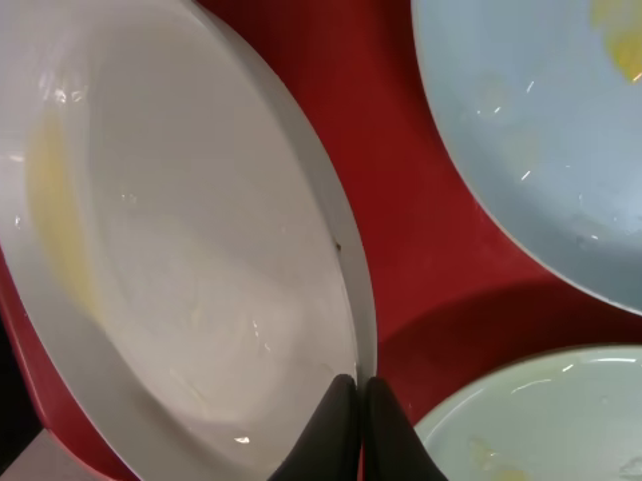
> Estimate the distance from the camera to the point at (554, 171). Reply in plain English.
From where the picture was taken, the point at (554, 171) is about 0.130 m away.
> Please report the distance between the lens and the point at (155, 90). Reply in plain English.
Along the camera's viewing axis, the point at (155, 90) is 0.109 m out.
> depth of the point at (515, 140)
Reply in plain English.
The camera sees the point at (515, 140) at a depth of 0.128 m.
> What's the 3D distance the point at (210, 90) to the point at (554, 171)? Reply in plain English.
The distance from the point at (210, 90) to the point at (554, 171) is 0.103 m.
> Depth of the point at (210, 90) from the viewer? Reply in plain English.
As far as I can tell, the point at (210, 90) is 0.101 m from the camera.
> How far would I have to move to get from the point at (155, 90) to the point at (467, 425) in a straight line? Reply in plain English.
The estimated distance from the point at (467, 425) to the point at (155, 90) is 0.159 m.
